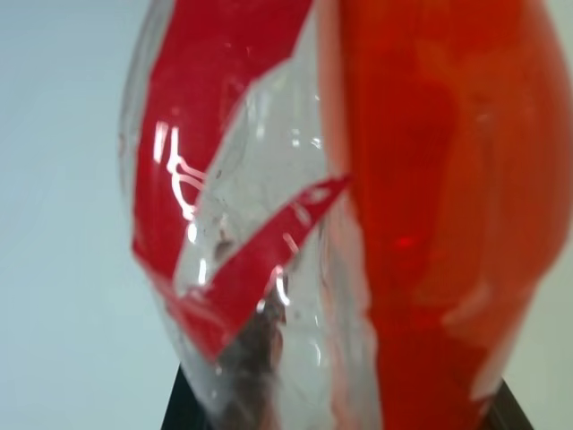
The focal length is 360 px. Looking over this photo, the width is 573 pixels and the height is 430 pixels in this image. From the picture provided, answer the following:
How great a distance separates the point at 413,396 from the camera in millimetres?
64

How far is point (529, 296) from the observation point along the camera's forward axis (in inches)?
9.19

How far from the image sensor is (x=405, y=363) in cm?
6.3

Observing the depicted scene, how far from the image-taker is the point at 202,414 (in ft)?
0.20

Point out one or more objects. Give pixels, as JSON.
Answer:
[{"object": "bottle", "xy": [358, 206]}]
